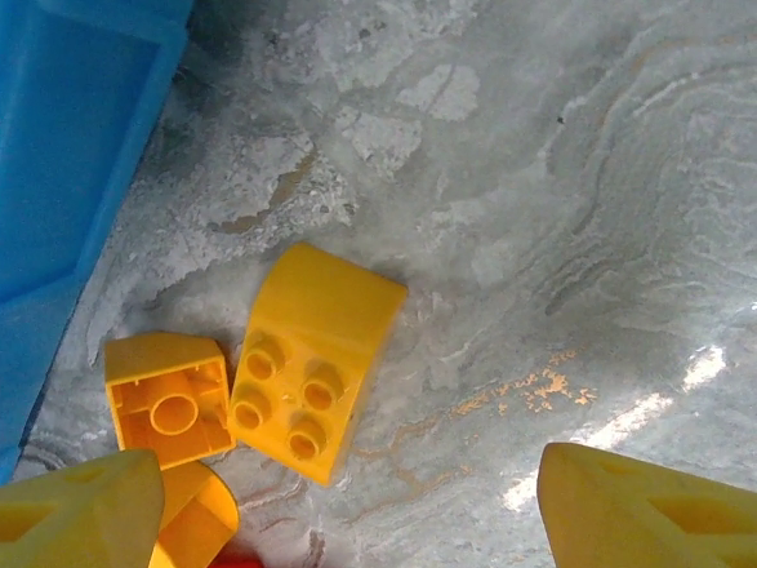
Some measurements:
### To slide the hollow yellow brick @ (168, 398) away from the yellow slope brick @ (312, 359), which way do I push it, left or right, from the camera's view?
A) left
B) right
A

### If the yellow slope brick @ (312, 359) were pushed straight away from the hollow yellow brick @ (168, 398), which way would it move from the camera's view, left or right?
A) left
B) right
B

